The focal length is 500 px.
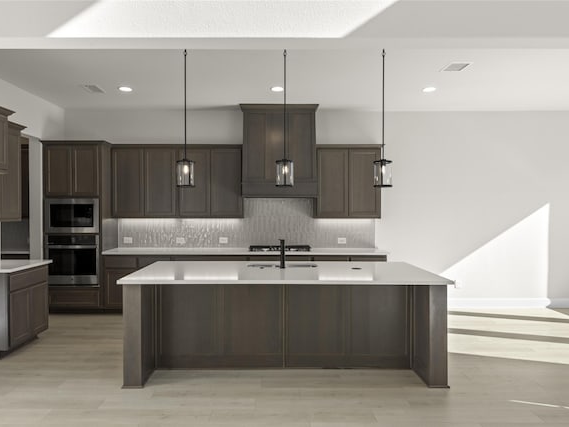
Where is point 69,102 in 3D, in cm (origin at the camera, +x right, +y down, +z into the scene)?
(-288, -148, 663)

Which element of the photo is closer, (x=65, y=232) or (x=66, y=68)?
(x=66, y=68)

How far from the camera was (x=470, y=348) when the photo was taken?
498 cm

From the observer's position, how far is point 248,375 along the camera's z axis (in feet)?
13.6

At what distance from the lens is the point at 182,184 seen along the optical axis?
164 inches

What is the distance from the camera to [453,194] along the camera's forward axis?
7122 millimetres

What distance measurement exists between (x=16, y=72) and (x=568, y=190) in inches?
286

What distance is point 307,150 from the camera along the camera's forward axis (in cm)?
651

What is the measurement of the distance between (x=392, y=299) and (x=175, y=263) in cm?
209

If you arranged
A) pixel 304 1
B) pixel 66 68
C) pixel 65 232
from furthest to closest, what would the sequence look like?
pixel 65 232 > pixel 66 68 > pixel 304 1

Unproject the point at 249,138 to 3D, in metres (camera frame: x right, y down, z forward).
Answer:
(-0.46, -0.99, 6.53)

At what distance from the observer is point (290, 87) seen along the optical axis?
5.75 meters

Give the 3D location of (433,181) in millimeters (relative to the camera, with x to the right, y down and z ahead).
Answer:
(2133, -458, 7120)

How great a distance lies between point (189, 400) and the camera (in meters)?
3.61

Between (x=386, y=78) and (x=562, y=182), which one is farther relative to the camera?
(x=562, y=182)

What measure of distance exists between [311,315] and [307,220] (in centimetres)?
287

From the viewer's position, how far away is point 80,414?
336 cm

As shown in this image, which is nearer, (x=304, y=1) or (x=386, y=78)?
(x=304, y=1)

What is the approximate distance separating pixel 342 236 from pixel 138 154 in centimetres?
307

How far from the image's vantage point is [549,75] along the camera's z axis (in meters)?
5.34

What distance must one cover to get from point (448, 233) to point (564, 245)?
1671 mm

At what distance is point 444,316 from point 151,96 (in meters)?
4.39

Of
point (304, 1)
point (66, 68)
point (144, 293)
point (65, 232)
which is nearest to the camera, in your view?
point (304, 1)
